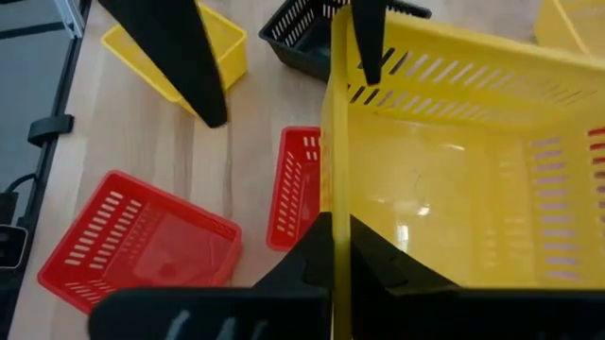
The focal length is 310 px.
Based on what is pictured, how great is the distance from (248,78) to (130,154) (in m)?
0.166

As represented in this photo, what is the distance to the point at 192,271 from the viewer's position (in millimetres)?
301

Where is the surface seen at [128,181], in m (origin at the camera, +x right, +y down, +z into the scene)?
(-0.166, 0.009, 0.288)

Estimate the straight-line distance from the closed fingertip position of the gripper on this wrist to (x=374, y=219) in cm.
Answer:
5.8

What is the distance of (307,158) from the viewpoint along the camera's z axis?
1.031ft

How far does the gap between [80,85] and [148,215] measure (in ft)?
0.772

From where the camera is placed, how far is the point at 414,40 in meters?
0.123

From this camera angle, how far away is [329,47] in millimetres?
383

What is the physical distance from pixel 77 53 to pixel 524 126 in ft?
1.801

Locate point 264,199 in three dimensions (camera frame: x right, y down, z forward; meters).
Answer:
(-0.041, 0.028, 0.319)

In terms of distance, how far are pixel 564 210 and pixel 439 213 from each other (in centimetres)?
7.3

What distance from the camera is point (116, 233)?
1.013ft

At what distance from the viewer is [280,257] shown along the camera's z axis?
0.296 metres

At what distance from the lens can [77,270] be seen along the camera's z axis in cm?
28.5

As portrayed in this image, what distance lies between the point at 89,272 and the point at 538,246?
1.209 feet

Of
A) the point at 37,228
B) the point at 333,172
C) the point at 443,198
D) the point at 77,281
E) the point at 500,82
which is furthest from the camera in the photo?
the point at 37,228

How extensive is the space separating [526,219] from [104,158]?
0.416m

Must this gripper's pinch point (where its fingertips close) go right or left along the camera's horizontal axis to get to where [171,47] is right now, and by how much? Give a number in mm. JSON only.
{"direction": "left", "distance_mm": 49}

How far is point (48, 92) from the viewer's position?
0.425 meters

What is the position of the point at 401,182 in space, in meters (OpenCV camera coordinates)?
(0.054, 0.006, 0.169)

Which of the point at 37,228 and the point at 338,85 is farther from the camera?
the point at 37,228

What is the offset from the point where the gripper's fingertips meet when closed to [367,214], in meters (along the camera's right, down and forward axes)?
(0.022, 0.003, 0.050)

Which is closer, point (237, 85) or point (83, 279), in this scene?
point (83, 279)

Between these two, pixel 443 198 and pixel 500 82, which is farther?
pixel 443 198

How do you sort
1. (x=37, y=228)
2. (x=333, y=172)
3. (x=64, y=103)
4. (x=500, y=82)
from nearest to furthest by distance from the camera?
1. (x=333, y=172)
2. (x=500, y=82)
3. (x=37, y=228)
4. (x=64, y=103)

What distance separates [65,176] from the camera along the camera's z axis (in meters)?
0.362

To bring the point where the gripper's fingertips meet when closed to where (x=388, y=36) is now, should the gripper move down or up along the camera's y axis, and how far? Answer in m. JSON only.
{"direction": "up", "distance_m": 0.072}
